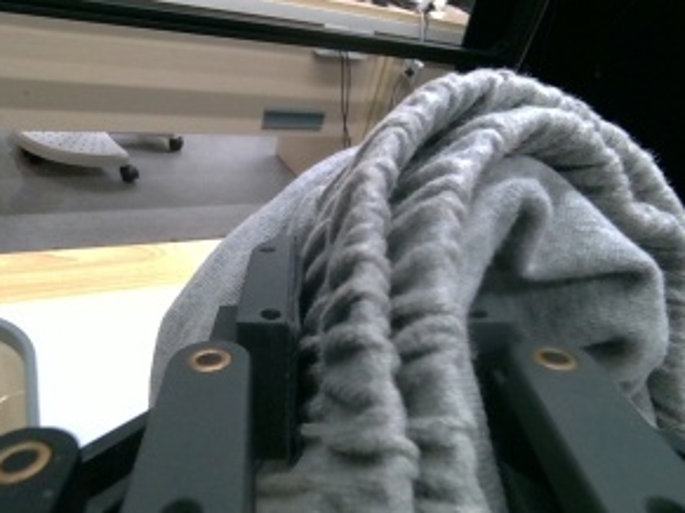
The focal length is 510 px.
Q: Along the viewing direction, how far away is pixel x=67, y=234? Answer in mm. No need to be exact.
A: 1433
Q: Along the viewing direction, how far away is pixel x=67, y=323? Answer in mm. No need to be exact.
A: 366
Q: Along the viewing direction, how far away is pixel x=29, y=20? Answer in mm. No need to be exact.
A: 1106
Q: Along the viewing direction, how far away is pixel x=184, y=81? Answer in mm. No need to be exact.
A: 1367
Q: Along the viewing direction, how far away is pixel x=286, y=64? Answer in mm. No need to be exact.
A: 1476
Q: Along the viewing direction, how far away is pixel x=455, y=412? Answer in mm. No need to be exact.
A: 70
